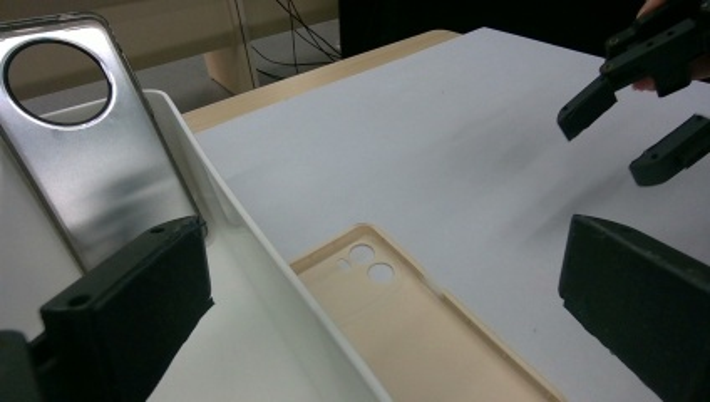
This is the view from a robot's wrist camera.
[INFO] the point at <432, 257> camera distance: 10.2 inches
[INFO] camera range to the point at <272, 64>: 86.2 inches
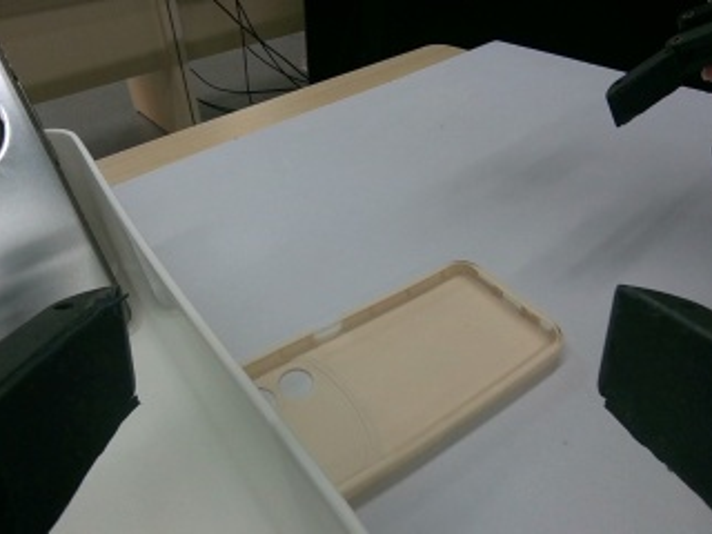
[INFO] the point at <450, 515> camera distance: 7.7 inches
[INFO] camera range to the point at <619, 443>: 8.8 inches
